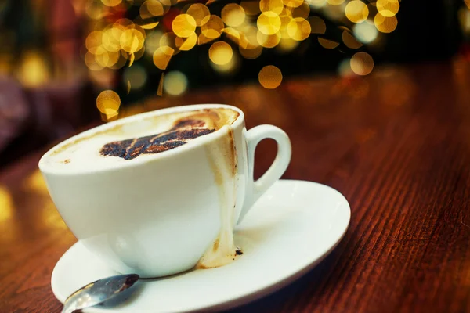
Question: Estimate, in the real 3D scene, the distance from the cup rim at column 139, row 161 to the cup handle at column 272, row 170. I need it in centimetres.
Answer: Roughly 8.7 centimetres

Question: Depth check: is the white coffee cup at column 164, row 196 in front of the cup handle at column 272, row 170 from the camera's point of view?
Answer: Yes

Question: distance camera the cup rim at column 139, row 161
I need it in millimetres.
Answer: Roughly 327 millimetres

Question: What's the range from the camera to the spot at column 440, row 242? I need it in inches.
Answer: Roughly 13.0 inches

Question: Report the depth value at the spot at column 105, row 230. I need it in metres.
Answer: Roughly 0.342 metres

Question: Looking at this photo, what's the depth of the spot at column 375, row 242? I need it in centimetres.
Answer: Roughly 34.4 centimetres

